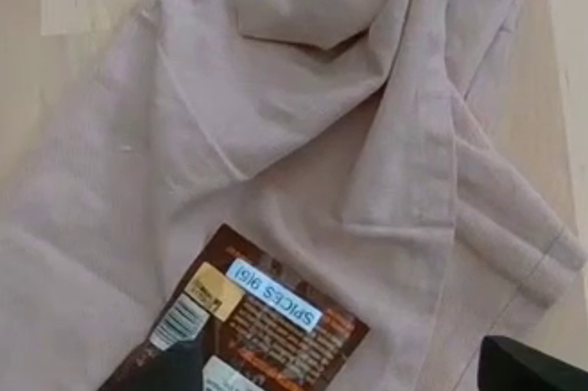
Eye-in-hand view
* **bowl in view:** false
* **packet visible:** true
